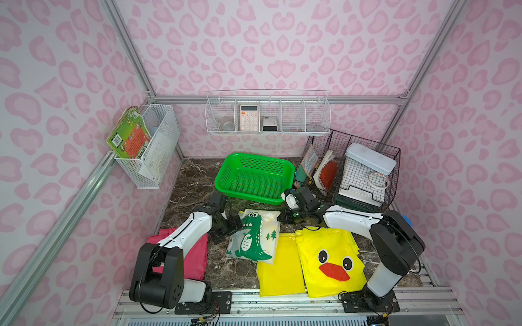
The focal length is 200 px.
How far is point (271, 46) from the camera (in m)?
0.826
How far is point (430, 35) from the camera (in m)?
0.789
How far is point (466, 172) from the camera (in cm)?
71.8
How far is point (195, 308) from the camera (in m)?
0.687
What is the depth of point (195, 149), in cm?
122.8
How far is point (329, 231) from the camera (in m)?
0.903
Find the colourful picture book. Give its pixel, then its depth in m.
(310, 161), 1.105 m
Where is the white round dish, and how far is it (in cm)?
(228, 126), 94.5 cm
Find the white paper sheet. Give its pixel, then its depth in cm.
(155, 162), 83.7 cm
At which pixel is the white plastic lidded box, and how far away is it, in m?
(365, 171), 0.887 m
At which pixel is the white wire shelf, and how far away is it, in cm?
(239, 112), 95.0 cm
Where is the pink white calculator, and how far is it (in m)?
(249, 114), 0.954 m
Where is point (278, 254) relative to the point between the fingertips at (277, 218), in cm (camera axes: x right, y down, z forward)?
0.2, 13.8, -5.0
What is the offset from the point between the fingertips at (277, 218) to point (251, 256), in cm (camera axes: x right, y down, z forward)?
-10.5, 13.9, -6.9
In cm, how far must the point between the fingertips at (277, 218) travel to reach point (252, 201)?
19.3
